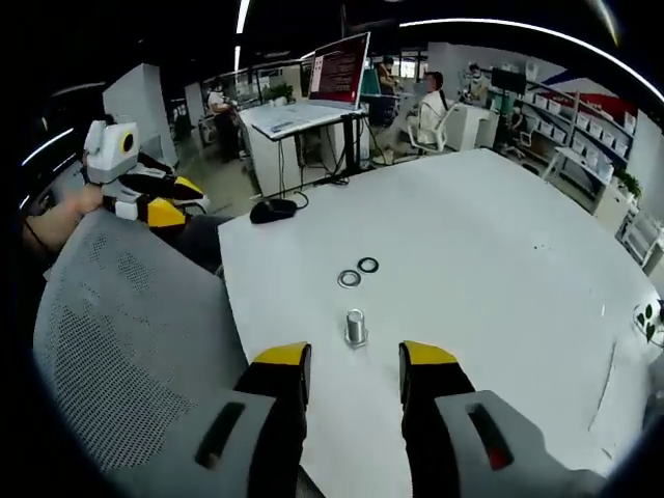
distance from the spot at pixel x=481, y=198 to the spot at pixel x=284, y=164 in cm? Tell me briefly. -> Close to 172.3 centimetres.
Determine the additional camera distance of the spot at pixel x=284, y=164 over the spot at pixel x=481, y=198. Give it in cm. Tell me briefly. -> Close to 131.7 centimetres.
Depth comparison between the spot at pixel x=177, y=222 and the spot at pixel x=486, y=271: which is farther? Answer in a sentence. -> The spot at pixel x=486, y=271 is farther.
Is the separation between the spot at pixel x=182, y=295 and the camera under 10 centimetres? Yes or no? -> No.
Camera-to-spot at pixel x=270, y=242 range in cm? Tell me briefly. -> Maybe 41.6 centimetres.
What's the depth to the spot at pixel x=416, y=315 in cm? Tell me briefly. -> Approximately 28.7 centimetres.
